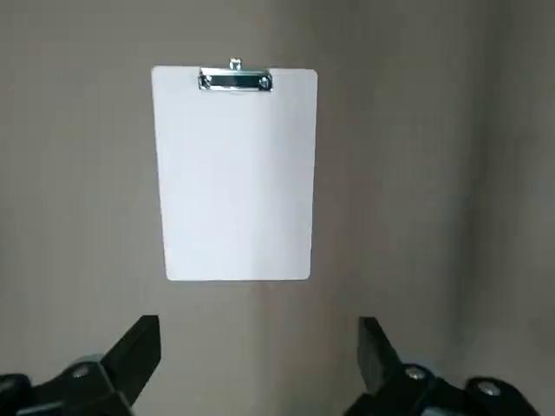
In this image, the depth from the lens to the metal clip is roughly 45.2 centimetres.
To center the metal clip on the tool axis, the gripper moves 5.7 centimetres left and 19.3 centimetres up.
